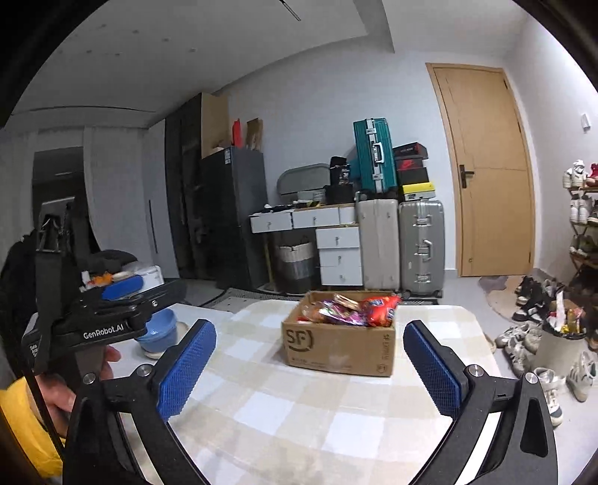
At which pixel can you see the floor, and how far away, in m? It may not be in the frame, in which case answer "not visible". (486, 319), 1.1 metres
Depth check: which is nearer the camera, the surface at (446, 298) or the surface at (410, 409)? surface at (410, 409)
